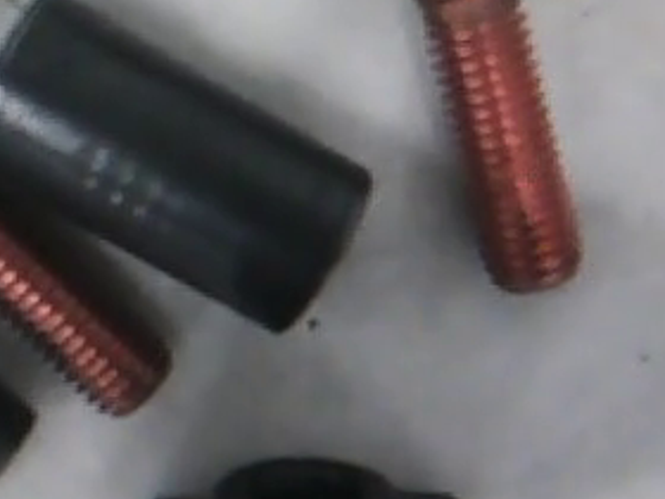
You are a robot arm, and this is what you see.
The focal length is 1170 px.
Input: Find the depth of the spot at pixel (269, 77).
Output: The spot at pixel (269, 77) appears at a camera distance of 11.8 cm.
Input: What's the z-distance of the spot at pixel (231, 310) from the camera?
Output: The spot at pixel (231, 310) has a depth from the camera of 11.2 cm.
Input: Let me know the depth of the spot at pixel (148, 352).
Output: Looking through the camera, the spot at pixel (148, 352) is about 11.6 cm away.
Input: Is the camera more than 5 cm away from the spot at pixel (319, 274)? True or false?
Output: true
Input: Give me the depth of the spot at pixel (599, 84).
Output: The camera depth at the spot at pixel (599, 84) is 12.1 cm.
Input: How far off is the spot at pixel (357, 236) from whoever took this picture?
Output: The spot at pixel (357, 236) lies at roughly 12.2 cm from the camera.
